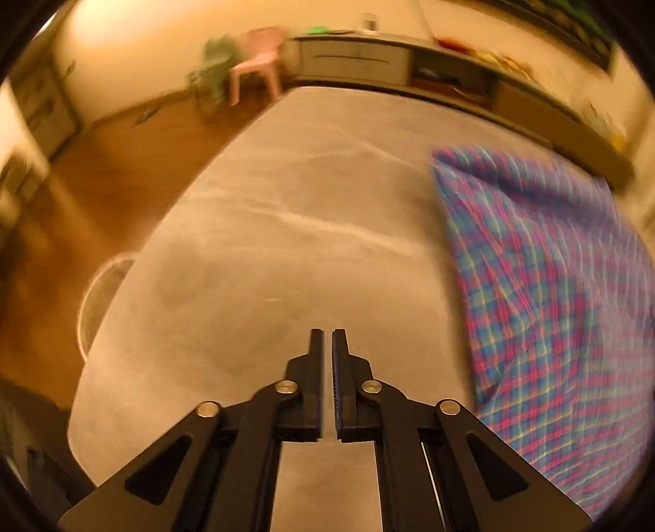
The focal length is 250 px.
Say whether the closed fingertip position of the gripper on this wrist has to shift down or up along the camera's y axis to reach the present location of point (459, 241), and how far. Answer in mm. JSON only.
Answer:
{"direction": "up", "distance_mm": 61}

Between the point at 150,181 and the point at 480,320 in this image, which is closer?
the point at 480,320

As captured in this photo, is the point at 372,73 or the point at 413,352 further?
the point at 372,73

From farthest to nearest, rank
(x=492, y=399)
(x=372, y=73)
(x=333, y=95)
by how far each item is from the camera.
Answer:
1. (x=372, y=73)
2. (x=333, y=95)
3. (x=492, y=399)

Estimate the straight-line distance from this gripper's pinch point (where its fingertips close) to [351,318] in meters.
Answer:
0.06

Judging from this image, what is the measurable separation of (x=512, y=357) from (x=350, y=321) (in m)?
0.13

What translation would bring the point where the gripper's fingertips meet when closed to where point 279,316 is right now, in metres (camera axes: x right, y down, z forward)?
(-0.032, -0.004, 0.055)

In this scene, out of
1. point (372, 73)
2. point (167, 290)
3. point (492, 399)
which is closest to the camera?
point (492, 399)

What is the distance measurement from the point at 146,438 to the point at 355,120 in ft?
1.44

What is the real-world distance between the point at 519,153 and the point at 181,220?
496 millimetres

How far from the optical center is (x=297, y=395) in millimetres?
74

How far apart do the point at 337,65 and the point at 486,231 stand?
1.37 metres

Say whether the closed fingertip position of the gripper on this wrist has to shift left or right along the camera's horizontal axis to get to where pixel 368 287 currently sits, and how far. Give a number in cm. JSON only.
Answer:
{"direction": "right", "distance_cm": 3.4}

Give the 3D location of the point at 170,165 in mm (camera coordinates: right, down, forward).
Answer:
(-881, -623, 1183)

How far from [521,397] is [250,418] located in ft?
0.64

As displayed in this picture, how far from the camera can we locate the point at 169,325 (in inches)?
7.38

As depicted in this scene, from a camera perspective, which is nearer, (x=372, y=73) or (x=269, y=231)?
(x=269, y=231)

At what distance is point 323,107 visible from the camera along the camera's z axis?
0.34 meters

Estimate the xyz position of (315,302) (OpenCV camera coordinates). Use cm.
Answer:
(-0.6, 2.1, 18.9)

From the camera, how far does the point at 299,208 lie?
0.23m

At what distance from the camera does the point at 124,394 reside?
0.517 feet

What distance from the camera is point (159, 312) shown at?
0.635ft

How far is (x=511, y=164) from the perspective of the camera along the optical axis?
0.680 feet

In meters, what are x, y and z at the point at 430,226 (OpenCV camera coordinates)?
(0.098, -0.043, 0.218)

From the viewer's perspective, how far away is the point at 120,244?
3.075 ft

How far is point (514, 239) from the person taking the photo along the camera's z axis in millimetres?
177

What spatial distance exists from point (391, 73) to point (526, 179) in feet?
3.93
